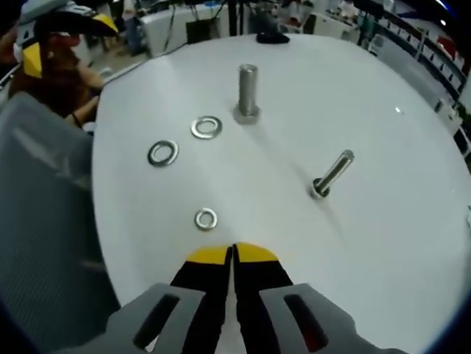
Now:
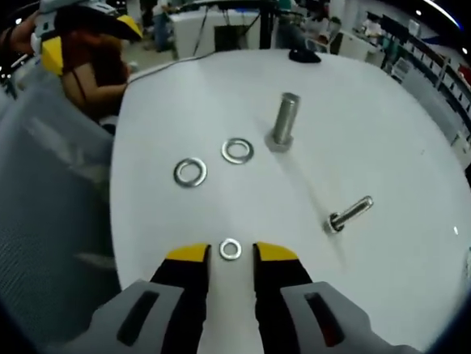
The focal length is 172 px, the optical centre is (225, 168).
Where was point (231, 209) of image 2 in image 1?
[203, 181]
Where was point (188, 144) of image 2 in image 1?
[160, 128]
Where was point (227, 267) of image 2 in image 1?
[206, 238]
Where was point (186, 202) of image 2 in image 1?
[161, 180]
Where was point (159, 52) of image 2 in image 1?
[133, 56]
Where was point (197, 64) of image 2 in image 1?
[167, 57]
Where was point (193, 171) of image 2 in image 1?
[166, 151]
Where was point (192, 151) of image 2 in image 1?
[164, 133]
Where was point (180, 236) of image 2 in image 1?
[158, 214]
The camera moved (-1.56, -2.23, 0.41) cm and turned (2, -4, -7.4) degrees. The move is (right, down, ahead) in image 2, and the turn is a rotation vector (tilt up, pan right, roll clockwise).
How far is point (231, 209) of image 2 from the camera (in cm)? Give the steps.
In image 1: (203, 181)
Lens distortion: small
With the camera's turn undone = (203, 181) rotated by (-2, 4, 7.4) degrees = (213, 185)
Parallax in y = 185 - 209 = -24 px
Pixels from centre = 185 - 168 = 17 px
Depth = (focal length * move down - pixels from centre * move ahead) / parallax = (172 * (-2.23) - 17 * 0.41) / (-24) = (-383.56 - 6.97) / (-24) = -390.53 / (-24) = 16.3 cm
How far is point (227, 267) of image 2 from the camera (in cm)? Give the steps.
In image 1: (206, 238)
Lens distortion: too large to triangulate
Depth ≈ 12.5 cm
